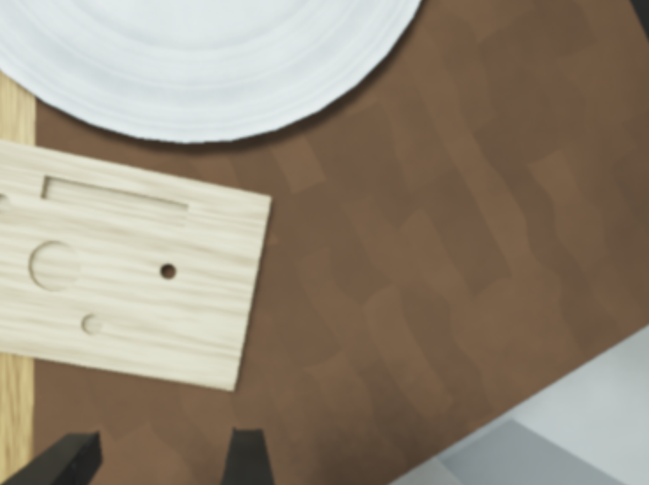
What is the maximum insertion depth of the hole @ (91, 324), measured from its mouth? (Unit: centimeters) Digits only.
0.6
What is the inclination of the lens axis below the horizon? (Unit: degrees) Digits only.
81
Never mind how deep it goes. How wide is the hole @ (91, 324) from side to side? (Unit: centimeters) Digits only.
1.1
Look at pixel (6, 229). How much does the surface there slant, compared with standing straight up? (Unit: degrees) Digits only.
90
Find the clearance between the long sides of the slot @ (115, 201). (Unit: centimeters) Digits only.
1.2
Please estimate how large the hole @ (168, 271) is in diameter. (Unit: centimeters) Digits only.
0.9
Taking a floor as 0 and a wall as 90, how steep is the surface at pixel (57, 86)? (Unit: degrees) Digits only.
13
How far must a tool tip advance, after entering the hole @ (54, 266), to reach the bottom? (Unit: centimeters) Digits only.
0.6
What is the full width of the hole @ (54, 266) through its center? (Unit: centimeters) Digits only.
2.6
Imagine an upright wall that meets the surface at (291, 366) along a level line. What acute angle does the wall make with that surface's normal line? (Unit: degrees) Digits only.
0
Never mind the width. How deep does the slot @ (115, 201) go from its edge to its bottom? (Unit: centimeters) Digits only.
0.8
